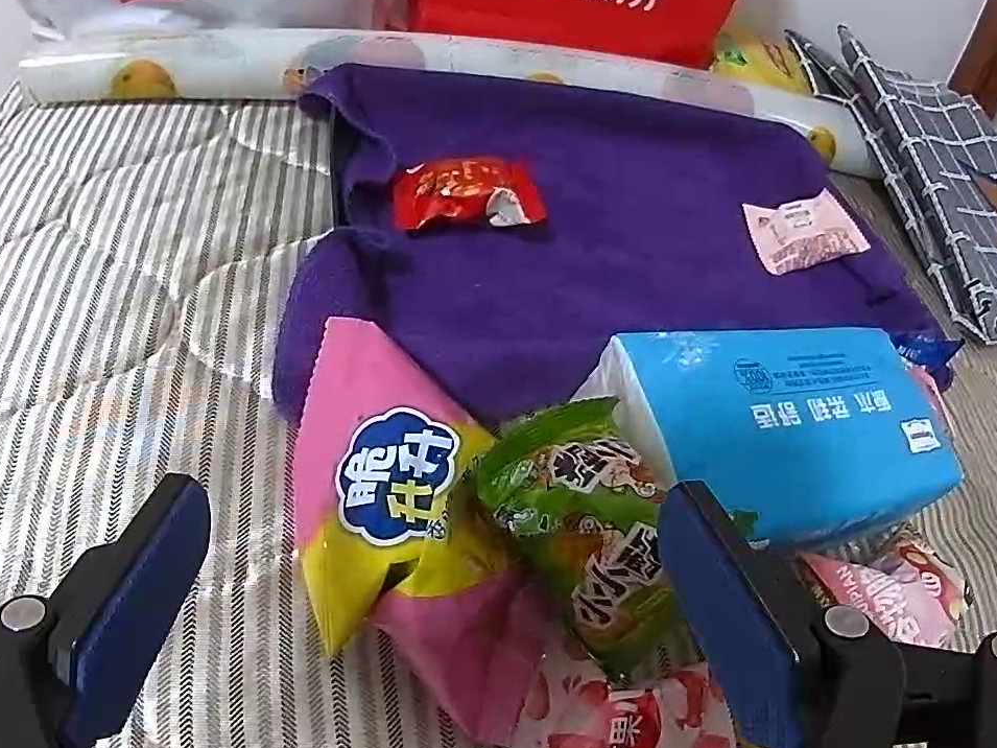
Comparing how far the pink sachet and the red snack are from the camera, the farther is the pink sachet.
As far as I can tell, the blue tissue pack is 198 millimeters from the camera.
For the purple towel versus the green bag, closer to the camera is the green bag.
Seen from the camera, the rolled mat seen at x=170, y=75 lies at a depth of 341 millimeters.
